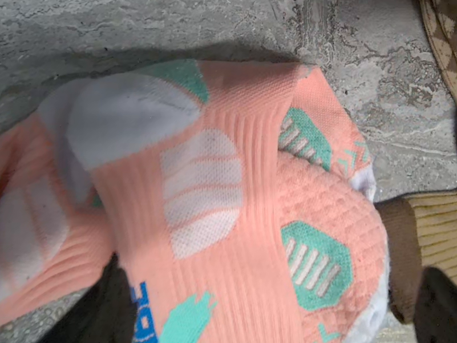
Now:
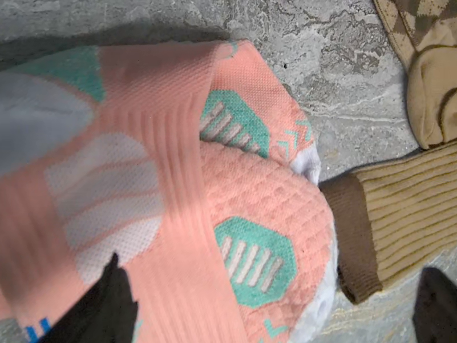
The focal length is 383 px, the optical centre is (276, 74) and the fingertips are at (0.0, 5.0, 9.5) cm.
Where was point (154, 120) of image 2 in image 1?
[245, 123]
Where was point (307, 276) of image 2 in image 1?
[362, 285]
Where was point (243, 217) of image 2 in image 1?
[306, 222]
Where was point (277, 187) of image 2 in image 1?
[338, 198]
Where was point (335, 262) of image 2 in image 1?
[387, 277]
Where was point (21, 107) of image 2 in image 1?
[150, 100]
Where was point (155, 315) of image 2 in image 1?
[228, 299]
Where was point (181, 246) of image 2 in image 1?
[253, 239]
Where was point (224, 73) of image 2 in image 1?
[297, 92]
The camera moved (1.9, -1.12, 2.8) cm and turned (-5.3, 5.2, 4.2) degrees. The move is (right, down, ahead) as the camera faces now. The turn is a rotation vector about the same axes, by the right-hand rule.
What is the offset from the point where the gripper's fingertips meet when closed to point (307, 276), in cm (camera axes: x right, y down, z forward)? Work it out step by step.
Match in image 1: (362, 285)
Lens distortion: small
Without the rotation = (362, 285) rotated by (5.3, -5.2, -4.2) degrees = (336, 233)
Disparity in y = 233 - 276 = -43 px
Pixels from centre = 233 - 74 = 159 px
Depth = (focal length * move down - pixels from centre * move ahead) / disparity = (383 * (-1.12) - 159 * 2.8) / (-43) = (-428.96 - 445.2) / (-43) = -874.16 / (-43) = 20.3 cm
Right of the camera ≈ 1.7 cm
Down from the camera ≈ 10.0 cm
From the fingertips = (right, down, depth) - fingertips = (1.7, 10.0, 20.3) - (0.0, 5.0, 9.5) = (1.7, 5.0, 10.8) cm
Between the fingers? no
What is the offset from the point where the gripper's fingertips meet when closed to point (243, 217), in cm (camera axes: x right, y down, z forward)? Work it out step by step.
Match in image 1: (306, 222)
Lens distortion: small
Without the rotation = (306, 222) rotated by (5.3, -5.2, -4.2) degrees = (280, 181)
Disparity in x = 280 - 243 = 37 px
Pixels from centre = 280 - 276 = 4 px
Depth = (focal length * move right - pixels from centre * move ahead) / disparity = (383 * 1.9 - 4 * 2.8) / 37 = (727.7 - 11.2) / 37 = 716.5 / 37 = 19.4 cm
Right of the camera ≈ -1.7 cm
Down from the camera ≈ 6.7 cm
From the fingertips = (right, down, depth) - fingertips = (-1.7, 6.7, 19.4) - (0.0, 5.0, 9.5) = (-1.7, 1.7, 9.9) cm
Between the fingers? no
